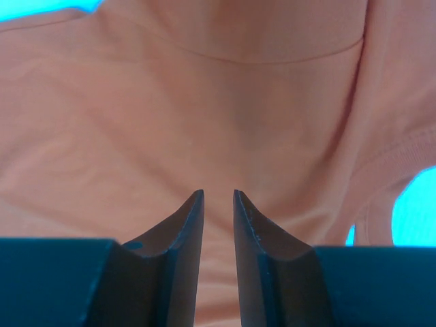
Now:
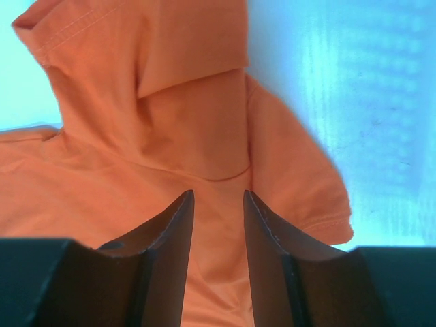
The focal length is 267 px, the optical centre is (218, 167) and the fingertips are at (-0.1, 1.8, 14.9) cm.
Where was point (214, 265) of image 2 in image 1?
[276, 196]
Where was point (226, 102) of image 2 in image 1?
out of view
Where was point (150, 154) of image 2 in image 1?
[215, 37]
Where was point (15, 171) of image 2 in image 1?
[27, 76]
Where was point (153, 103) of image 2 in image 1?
out of view
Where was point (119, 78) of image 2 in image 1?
out of view
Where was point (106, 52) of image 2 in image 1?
out of view
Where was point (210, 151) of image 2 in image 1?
[303, 23]
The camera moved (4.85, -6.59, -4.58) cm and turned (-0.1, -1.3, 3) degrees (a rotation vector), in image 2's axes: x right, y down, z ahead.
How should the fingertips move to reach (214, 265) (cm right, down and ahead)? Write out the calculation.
Same point in image 1: (276, 196)
Lens distortion: small
Corrected for the turn = (276, 196) rotated by (0.1, 1.3, -3) degrees = (284, 192)
Parallax in y = 192 - 265 = -73 px
Pixels from centre = 192 - 167 = 25 px
Depth = (focal length * move down - pixels from centre * move ahead) / parallax = (267 * (-6.59) - 25 * (-4.58)) / (-73) = (-1759.53 - (-114.5)) / (-73) = -1645.03 / (-73) = 22.5 cm
Right of the camera = (x - centre x) * depth / focal length = (214 - 218) * 22.5 / 267 = -0.3 cm
Down from the camera = (y - centre y) * depth / focal length = (265 - 167) * 22.5 / 267 = 8.3 cm
From the fingertips = (right, down, depth) - fingertips = (-0.3, 8.3, 22.5) - (-0.1, 1.8, 14.9) = (-0.2, 6.5, 7.6) cm
Would the fingertips close on that exact spot? no
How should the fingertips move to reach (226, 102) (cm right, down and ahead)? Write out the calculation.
Same point in image 1: out of view, so can't triangulate
Estimated depth ~ 16.0 cm
Right of the camera = (x - centre x) * depth / focal length = (226 - 218) * 16.0 / 267 = 0.5 cm
Down from the camera = (y - centre y) * depth / focal length = (102 - 167) * 16.0 / 267 = -3.9 cm
From the fingertips = (right, down, depth) - fingertips = (0.5, -3.9, 16.0) - (-0.1, 1.8, 14.9) = (0.6, -5.7, 1.1) cm
Would the fingertips close on that exact spot? no
